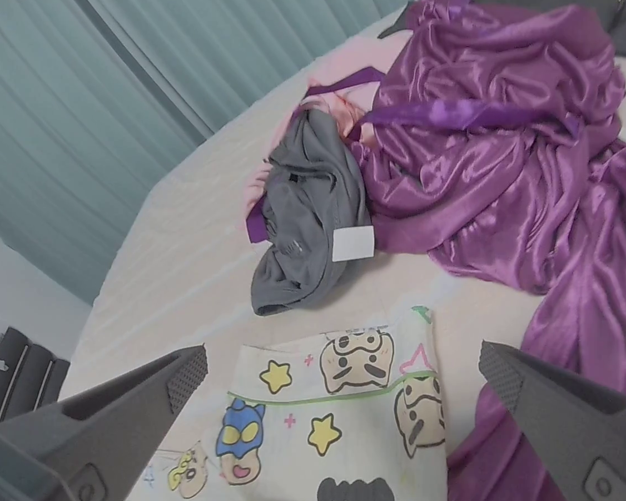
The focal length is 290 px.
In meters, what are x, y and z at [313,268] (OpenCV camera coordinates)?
(0.000, 0.012, 0.201)

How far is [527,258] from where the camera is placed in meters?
0.122

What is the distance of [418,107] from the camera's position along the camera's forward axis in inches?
6.76

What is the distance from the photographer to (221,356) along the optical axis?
9.83 inches

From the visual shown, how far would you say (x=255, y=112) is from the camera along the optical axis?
0.863 meters

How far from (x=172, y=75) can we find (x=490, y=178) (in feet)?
4.721

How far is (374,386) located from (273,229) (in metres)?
0.165

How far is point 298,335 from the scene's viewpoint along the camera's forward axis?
212 millimetres

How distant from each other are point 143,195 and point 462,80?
173.8 cm

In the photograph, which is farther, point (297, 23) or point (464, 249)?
point (297, 23)

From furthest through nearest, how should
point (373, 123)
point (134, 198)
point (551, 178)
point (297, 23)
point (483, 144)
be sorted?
point (134, 198), point (297, 23), point (373, 123), point (483, 144), point (551, 178)

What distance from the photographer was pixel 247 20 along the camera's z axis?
102.9 cm

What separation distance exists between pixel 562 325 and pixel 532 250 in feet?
0.129

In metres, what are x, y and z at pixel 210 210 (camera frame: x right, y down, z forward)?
(-0.183, -0.068, 0.498)

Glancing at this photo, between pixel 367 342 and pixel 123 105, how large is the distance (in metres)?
1.579

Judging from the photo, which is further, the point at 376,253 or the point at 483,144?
the point at 376,253

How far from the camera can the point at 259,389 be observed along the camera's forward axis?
0.190m

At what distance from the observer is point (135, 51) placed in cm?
98.9

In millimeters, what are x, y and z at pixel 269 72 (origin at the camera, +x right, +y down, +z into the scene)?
(-221, -834, 1197)

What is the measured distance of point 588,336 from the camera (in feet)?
0.292

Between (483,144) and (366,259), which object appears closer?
(483,144)

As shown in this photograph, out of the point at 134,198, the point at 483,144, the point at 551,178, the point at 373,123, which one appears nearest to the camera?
the point at 551,178

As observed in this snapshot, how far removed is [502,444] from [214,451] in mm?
167
